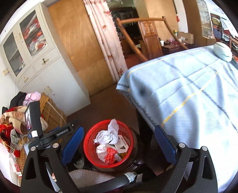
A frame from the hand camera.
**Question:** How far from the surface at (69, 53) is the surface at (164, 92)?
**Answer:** Approx. 154cm

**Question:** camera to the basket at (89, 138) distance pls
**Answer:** Approx. 35cm

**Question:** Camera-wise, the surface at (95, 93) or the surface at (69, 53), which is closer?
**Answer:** The surface at (69, 53)

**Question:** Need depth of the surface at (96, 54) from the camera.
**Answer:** Approx. 133cm

